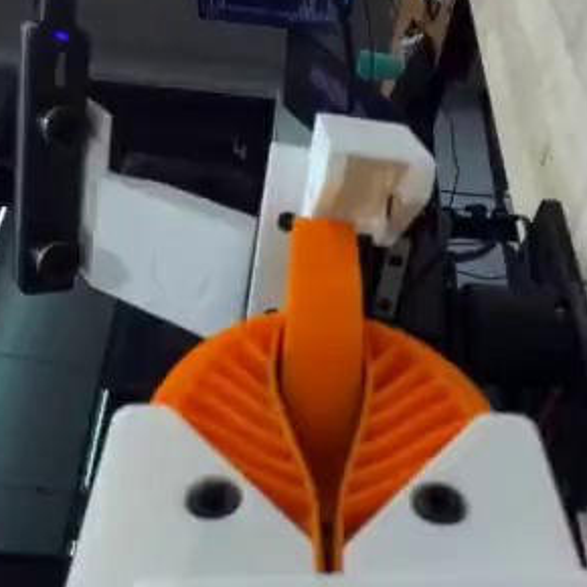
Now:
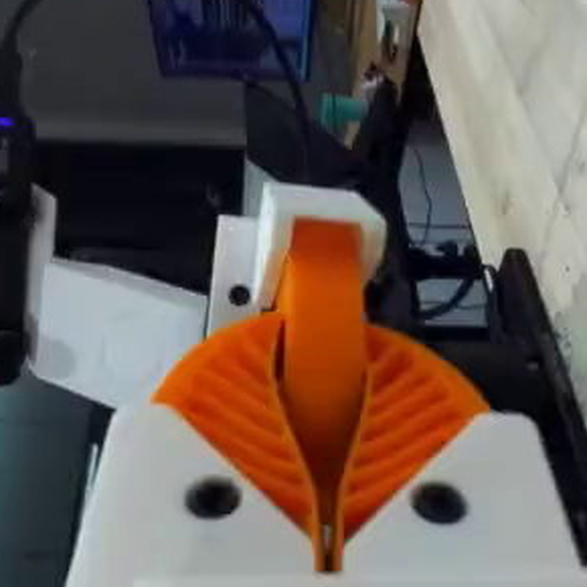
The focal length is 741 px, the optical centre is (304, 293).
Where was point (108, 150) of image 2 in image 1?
[138, 93]
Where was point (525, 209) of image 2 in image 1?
[564, 161]
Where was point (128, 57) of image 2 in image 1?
[165, 0]
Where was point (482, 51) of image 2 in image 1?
[534, 4]
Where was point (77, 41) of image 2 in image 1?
out of view
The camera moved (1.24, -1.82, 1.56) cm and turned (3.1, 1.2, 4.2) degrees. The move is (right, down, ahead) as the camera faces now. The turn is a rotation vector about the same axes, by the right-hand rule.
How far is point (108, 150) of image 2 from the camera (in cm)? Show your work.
In image 1: (138, 93)
Lens distortion: small
With the camera's turn undone = (138, 93) rotated by (-3.1, -1.2, -4.2) degrees = (111, 148)
Parallax in x = 111 - 108 = 3 px, too small to triangulate
Depth by eye ≈ 385.3 cm
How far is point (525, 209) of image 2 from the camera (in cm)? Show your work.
In image 1: (564, 161)
Lens distortion: small
With the camera's turn undone = (564, 161) rotated by (-3.1, -1.2, -4.2) degrees = (536, 185)
Parallax in y = 185 - 209 = -24 px
Pixels from centre = 185 - 293 = -108 px
Depth = (focal length * move down - pixels from centre * move ahead) / parallax = (741 * (-1.82) - (-108) * 1.56) / (-24) = (-1348.62 - (-168.48)) / (-24) = -1180.14 / (-24) = 49.2 cm
